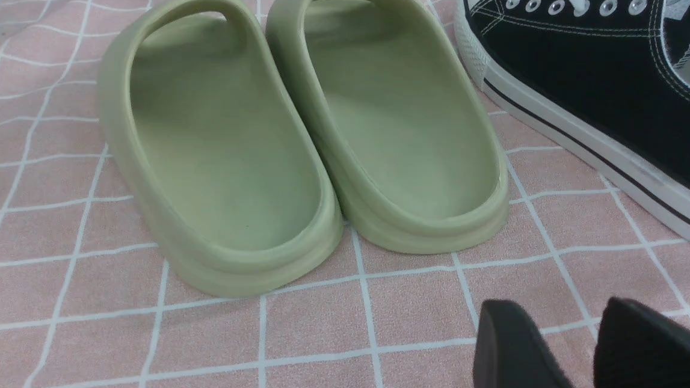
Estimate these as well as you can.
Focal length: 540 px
- how far apart the surface at (301,281) and the surface at (384,25)
- ~17.5 cm
- Check: the surface at (301,281) nearer than 10 cm to camera?
- No
- distance the surface at (418,308) and the surface at (420,248)
- ~3.1 cm
- depth of the surface at (186,52)
- ~34.1 cm
